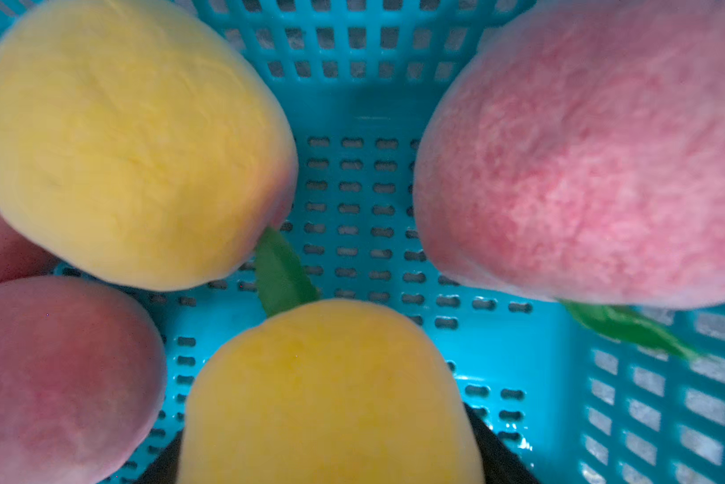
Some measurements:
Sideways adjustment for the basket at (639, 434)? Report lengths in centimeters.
Right by 9.9 centimeters
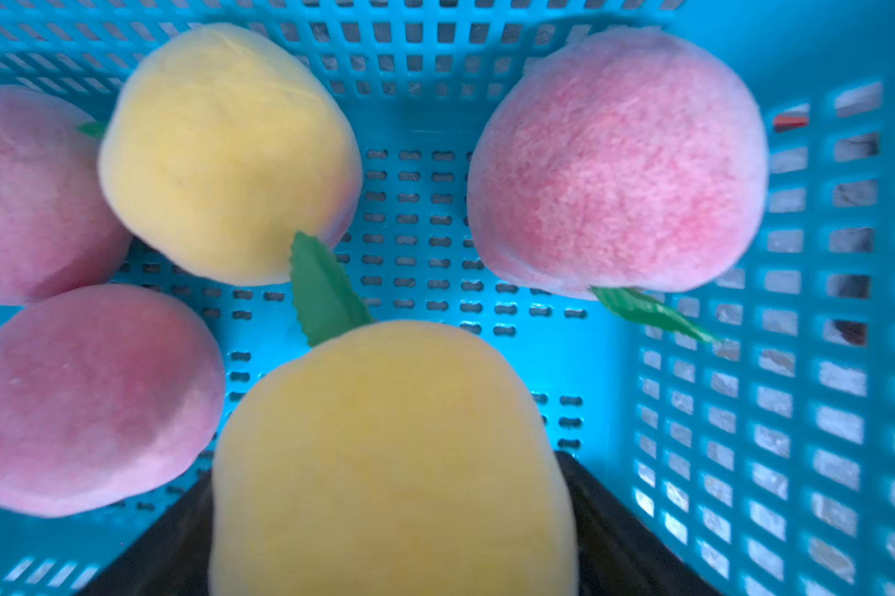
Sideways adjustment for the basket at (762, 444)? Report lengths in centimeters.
Right by 10.5 centimeters
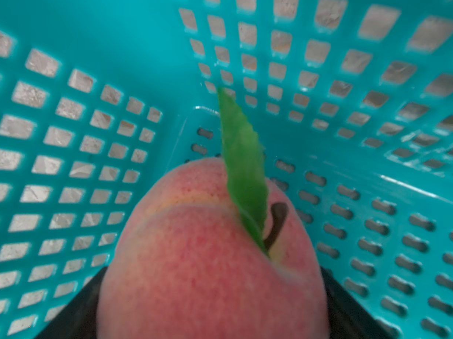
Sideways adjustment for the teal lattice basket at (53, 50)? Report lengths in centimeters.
Left by 5.2 centimeters
